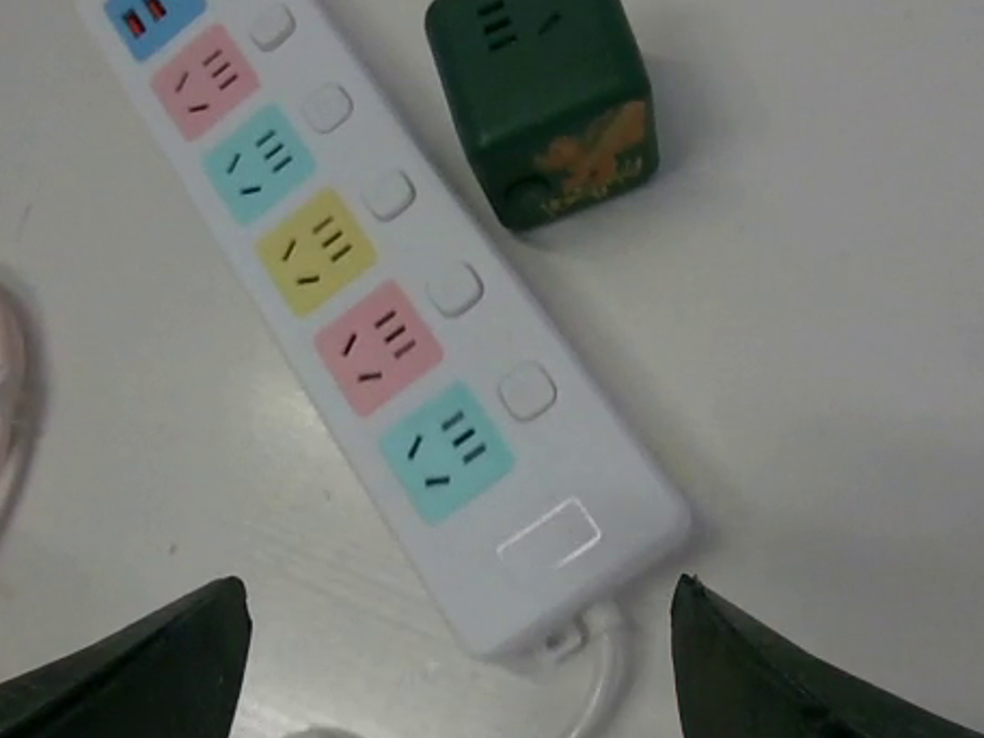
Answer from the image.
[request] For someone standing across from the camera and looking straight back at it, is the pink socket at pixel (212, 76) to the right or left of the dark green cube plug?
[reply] right
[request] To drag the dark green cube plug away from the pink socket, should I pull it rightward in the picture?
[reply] yes
